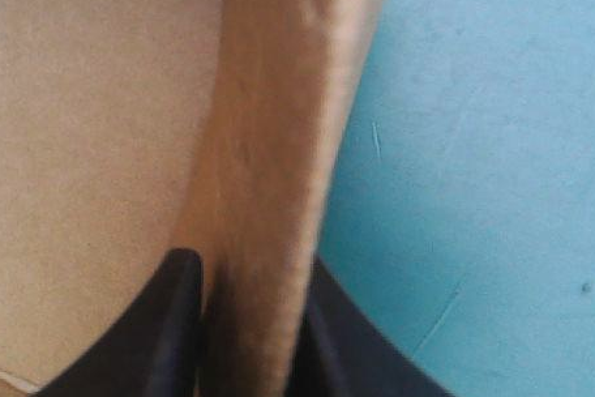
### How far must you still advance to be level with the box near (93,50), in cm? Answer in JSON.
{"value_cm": 8.4}

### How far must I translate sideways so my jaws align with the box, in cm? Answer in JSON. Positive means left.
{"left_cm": 4.4}

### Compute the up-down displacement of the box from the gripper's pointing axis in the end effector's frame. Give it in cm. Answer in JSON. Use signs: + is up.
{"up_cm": 2.7}

